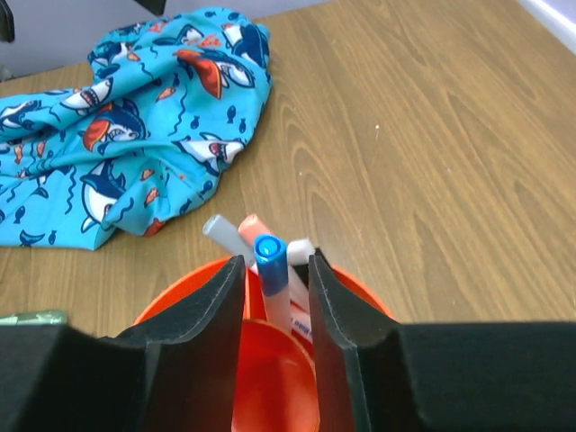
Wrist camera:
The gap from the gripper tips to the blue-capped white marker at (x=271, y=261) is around 1.9 cm.
